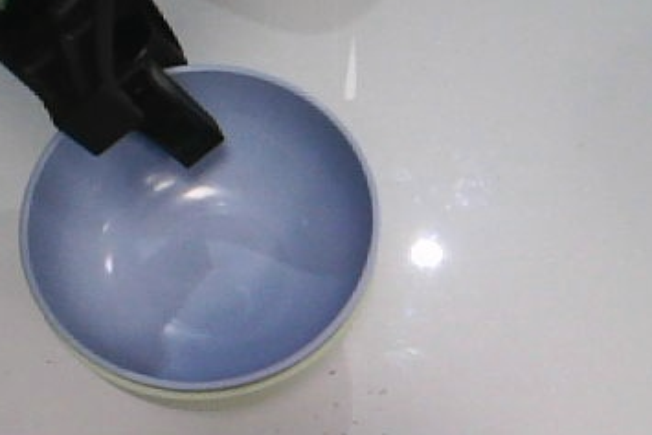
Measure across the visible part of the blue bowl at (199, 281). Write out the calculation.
Physical span: about 13.3 cm
Edges: (50, 322), (357, 151)
Apparent span = sqrt((357 - 50)^2 + (322 - 151)^2) = 351 px
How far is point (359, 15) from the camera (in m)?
0.494
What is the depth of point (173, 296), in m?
0.385
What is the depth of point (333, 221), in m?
0.371
